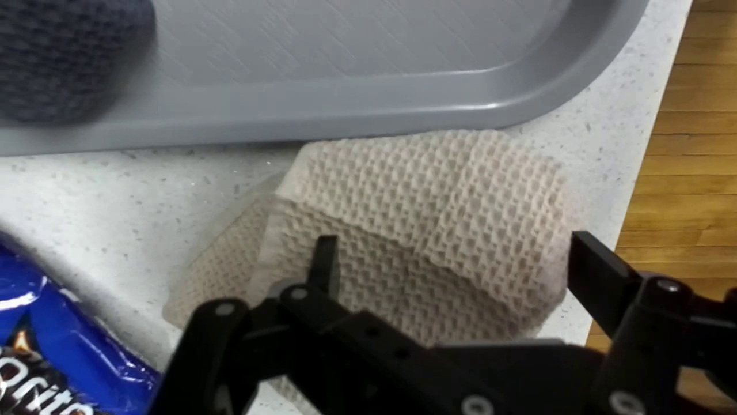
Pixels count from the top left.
(1) Quick one: the spot at pixel (221, 260) or the spot at pixel (646, 284), which is farther out from the camera?
Solution: The spot at pixel (221, 260).
(2) How far into the scene is the gray tray at pixel (287, 109), counting from the camera? No need to be exact.
Solution: 17 cm.
(3) Estimate how far from the lens the spot at pixel (356, 148) is. No need to be exact.
Solution: 16 cm.
(4) Give the depth of the spot at pixel (22, 139) relative to the camera. No need to be exact.
Solution: 17 cm.
(5) Please report the distance between the lens and the spot at pixel (64, 55). No need to be exact.
Solution: 13 cm.
(6) Please tell me the depth of the spot at pixel (533, 219) as seen from the camera. No need to be exact.
Solution: 14 cm.
